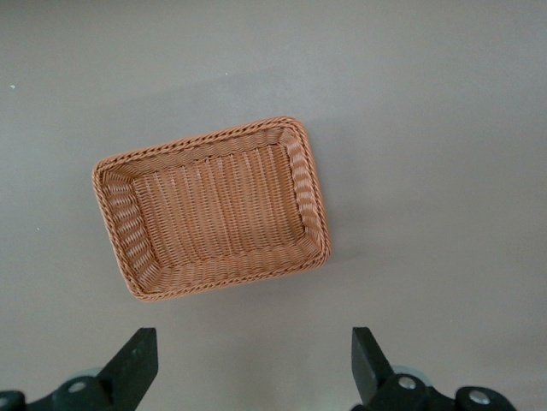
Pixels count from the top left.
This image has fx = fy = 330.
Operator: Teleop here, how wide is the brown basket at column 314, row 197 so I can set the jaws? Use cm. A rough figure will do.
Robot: 24cm.
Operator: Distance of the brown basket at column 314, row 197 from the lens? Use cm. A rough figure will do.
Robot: 52cm.
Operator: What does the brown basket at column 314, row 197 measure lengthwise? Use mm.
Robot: 344mm.
